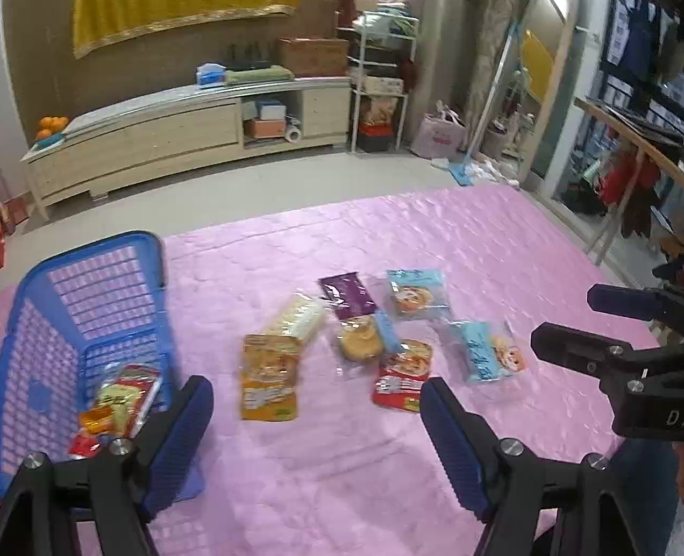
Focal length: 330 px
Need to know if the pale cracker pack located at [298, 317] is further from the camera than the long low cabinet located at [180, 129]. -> No.
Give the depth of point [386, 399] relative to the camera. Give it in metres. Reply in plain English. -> Depth: 0.321m.
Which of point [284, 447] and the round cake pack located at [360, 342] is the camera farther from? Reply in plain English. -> The round cake pack located at [360, 342] is deeper.
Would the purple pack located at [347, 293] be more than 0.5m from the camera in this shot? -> No.
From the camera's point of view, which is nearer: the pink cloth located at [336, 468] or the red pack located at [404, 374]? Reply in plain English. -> The pink cloth is closest.
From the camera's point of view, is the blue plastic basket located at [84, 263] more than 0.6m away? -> No.
